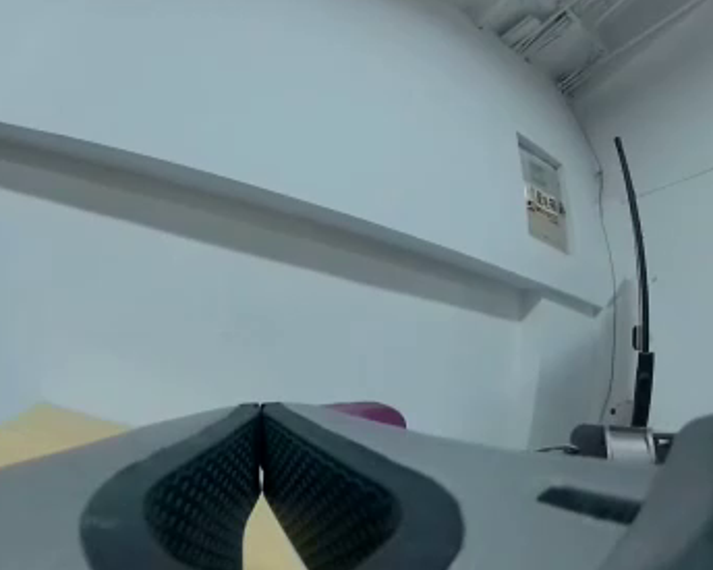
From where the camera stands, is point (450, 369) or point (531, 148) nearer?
point (450, 369)

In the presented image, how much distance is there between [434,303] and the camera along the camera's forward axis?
4.382 ft

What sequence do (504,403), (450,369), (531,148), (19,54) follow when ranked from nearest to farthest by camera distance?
(19,54)
(450,369)
(504,403)
(531,148)

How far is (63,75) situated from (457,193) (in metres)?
1.452

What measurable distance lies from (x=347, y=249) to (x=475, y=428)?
3.280ft

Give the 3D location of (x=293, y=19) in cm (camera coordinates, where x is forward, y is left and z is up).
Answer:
(96.9, 17.3, 103.2)

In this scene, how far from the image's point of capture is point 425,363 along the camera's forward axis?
50.67 inches

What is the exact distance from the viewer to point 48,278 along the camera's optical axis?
621mm

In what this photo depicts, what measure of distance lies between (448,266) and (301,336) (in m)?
0.716

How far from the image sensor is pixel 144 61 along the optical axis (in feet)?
2.195

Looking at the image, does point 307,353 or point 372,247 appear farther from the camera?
point 372,247

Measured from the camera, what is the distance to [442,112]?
1289 mm

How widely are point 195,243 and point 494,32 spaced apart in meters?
2.318

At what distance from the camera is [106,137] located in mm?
608

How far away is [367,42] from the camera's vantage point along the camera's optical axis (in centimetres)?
114.1

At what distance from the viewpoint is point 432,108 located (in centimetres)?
125.8

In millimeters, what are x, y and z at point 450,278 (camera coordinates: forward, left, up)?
(1401, -405, 24)
